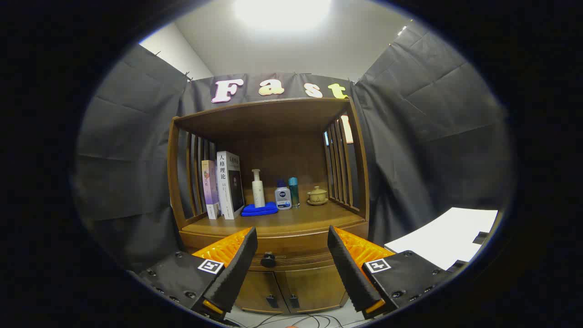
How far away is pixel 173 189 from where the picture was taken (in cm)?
32.1

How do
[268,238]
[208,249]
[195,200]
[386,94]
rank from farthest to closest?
[386,94]
[195,200]
[268,238]
[208,249]

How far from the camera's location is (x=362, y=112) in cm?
137.5

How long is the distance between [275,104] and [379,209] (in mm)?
1119

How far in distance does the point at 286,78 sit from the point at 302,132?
1390 mm

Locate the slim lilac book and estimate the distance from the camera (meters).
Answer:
[209, 187], 0.457 meters

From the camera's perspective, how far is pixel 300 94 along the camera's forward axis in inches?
58.77

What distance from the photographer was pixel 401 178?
881 millimetres

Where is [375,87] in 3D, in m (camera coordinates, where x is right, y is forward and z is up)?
(0.823, 1.133, 0.966)

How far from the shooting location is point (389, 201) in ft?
3.078

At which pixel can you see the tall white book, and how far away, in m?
(229,184), 0.480 m

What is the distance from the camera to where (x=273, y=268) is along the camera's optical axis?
1.025 feet

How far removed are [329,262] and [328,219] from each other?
149 millimetres

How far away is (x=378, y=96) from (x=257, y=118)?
51.05 inches

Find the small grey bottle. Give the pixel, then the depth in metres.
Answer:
[283, 197], 0.578 metres

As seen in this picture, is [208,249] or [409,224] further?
[409,224]

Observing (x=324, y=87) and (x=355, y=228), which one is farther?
(x=324, y=87)

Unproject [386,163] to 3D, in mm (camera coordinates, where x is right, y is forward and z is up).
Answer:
(698, 994, 57)

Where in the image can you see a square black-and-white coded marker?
[210, 266]

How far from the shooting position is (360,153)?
1.179ft

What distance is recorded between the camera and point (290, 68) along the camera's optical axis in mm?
1710
